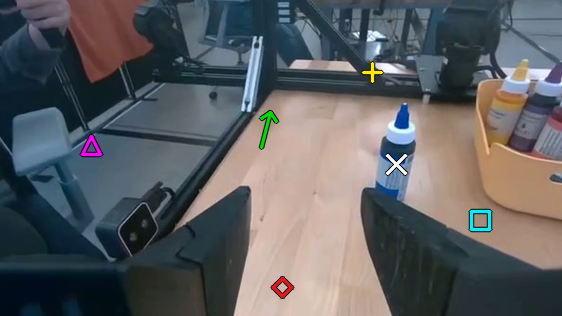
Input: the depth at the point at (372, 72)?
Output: 56.8 cm.
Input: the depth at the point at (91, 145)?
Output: 200.3 cm.
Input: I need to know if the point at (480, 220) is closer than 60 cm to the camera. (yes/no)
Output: Yes.
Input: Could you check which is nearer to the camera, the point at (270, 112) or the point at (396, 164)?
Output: The point at (396, 164).
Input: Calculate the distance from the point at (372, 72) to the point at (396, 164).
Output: 29.7 cm.
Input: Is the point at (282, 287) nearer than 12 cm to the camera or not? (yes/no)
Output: No.
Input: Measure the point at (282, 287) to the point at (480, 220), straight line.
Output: 22.4 cm.
